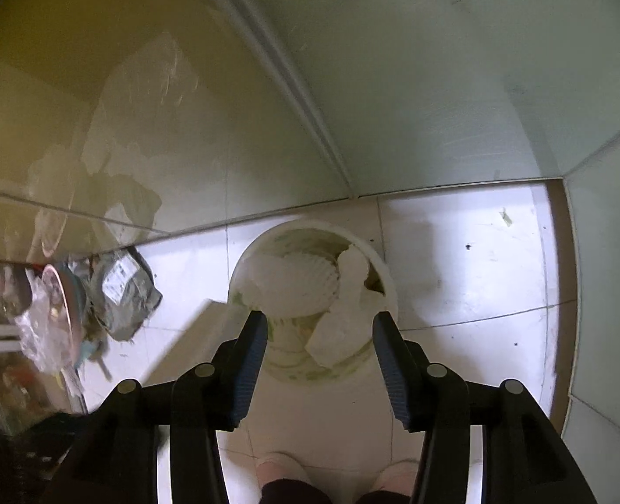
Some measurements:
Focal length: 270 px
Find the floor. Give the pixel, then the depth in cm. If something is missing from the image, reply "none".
column 478, row 278, 36.7 centimetres
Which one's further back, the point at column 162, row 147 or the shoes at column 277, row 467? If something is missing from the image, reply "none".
the shoes at column 277, row 467
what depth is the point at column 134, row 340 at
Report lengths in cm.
57.6 centimetres
